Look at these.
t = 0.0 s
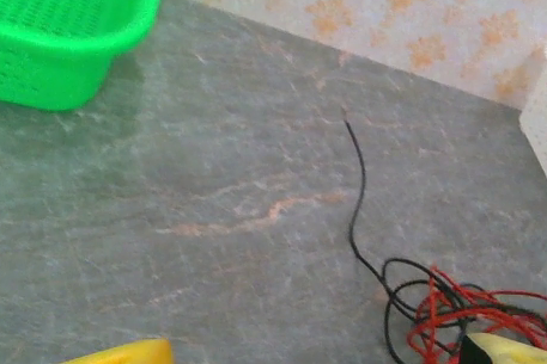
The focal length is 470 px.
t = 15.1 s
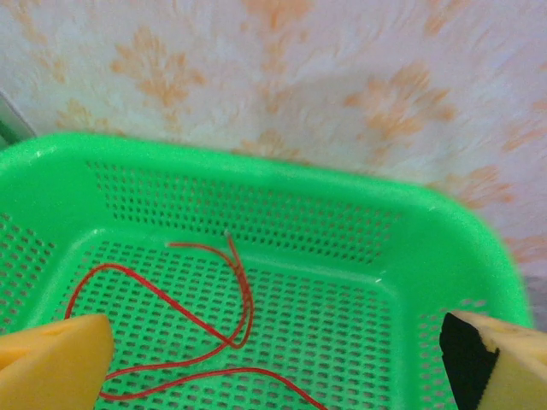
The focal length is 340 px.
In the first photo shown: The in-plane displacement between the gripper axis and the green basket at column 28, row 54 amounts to 7.1 inches left and 0.7 inches up.
